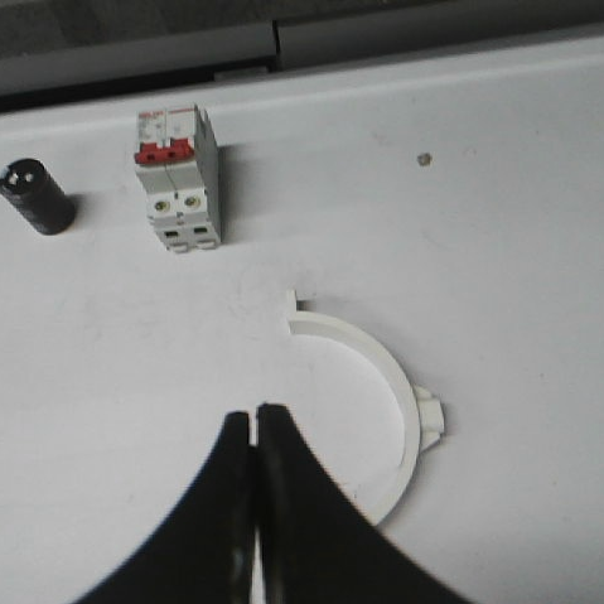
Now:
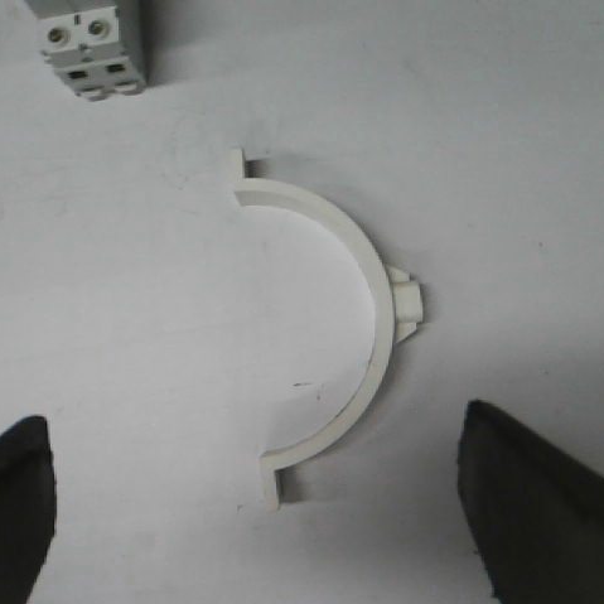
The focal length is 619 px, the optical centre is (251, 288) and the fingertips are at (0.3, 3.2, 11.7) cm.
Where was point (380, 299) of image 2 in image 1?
[407, 414]
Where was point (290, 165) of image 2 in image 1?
[333, 305]
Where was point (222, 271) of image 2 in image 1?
[275, 386]
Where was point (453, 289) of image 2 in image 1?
[469, 408]
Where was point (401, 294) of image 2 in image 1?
[425, 408]
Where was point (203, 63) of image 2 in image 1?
[265, 228]
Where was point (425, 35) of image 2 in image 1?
[439, 213]
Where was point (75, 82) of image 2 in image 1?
[167, 239]
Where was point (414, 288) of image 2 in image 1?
[436, 403]
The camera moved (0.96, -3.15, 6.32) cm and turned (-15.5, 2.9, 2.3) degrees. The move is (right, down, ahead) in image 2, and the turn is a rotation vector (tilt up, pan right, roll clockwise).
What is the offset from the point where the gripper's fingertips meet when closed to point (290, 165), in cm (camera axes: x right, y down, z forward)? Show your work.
In image 1: (333, 305)
Lens distortion: small
Without the rotation = (333, 305) rotated by (15.5, -2.9, -2.3) degrees = (300, 132)
Disparity in y = 132 - 165 = -33 px
Pixels from centre = 132 - 288 = -156 px
Depth = (focal length * move down - pixels from centre * move ahead) / disparity = (619 * (-3.15) - (-156) * 6.32) / (-33) = (-1949.85 - (-985.92)) / (-33) = -963.93 / (-33) = 29.2 cm
Right of the camera = (x - centre x) * depth / focal length = (290 - 251) * 29.2 / 619 = 1.8 cm
Down from the camera = (y - centre y) * depth / focal length = (165 - 288) * 29.2 / 619 = -5.8 cm
From the fingertips = (right, down, depth) - fingertips = (1.8, -5.8, 29.2) - (0.3, 3.2, 11.7) = (1.5, -9.0, 17.5) cm
Between the fingers? no
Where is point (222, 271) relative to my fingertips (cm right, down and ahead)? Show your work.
In image 1: (275, 386)
Lens distortion: small
Without the rotation = (275, 386) rotated by (15.5, -2.9, -2.3) degrees = (244, 217)
Disparity in y = 217 - 271 = -54 px
Pixels from centre = 217 - 288 = -71 px
Depth = (focal length * move down - pixels from centre * move ahead) / disparity = (619 * (-3.15) - (-71) * 6.32) / (-54) = (-1949.85 - (-448.72)) / (-54) = -1501.13 / (-54) = 27.8 cm
Right of the camera = (x - centre x) * depth / focal length = (222 - 251) * 27.8 / 619 = -1.3 cm
Down from the camera = (y - centre y) * depth / focal length = (271 - 288) * 27.8 / 619 = -0.8 cm
From the fingertips = (right, down, depth) - fingertips = (-1.3, -0.8, 27.8) - (0.3, 3.2, 11.7) = (-1.6, -4.0, 16.1) cm
Between the fingers? no
